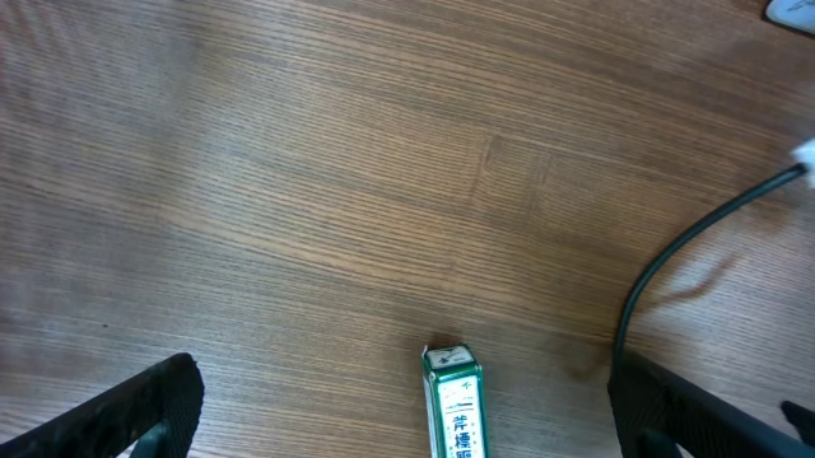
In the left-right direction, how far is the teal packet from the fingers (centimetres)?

2.5 cm to the right.

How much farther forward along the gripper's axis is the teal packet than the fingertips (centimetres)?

About 9.3 cm.

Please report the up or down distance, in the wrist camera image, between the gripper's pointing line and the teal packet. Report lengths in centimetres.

9.7 cm down.

